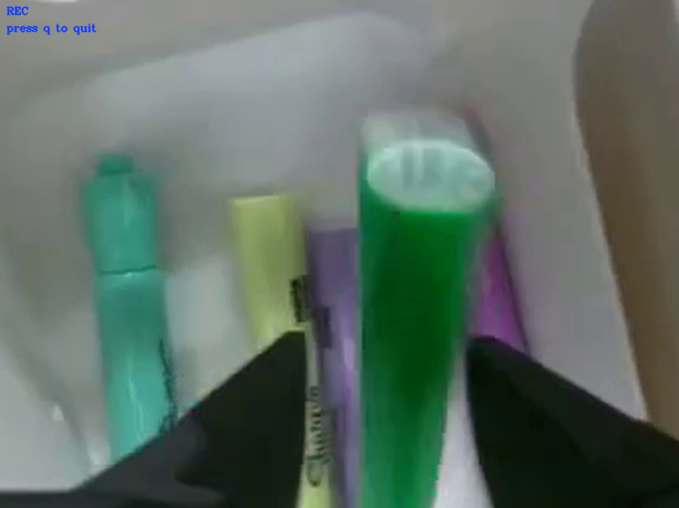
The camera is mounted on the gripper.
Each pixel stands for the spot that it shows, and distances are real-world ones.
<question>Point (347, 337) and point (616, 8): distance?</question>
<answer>9.4 cm</answer>
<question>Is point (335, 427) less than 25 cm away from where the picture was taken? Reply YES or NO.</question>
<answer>YES</answer>
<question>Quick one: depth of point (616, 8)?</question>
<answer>11.7 cm</answer>
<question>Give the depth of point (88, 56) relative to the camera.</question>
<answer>14.8 cm</answer>
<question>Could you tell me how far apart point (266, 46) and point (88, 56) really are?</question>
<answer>4.5 cm</answer>
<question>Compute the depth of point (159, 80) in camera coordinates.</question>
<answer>16.5 cm</answer>
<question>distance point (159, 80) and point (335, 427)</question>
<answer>10.1 cm</answer>
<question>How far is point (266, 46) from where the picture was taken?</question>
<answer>16.9 cm</answer>
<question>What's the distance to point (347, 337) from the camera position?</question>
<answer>16.3 cm</answer>
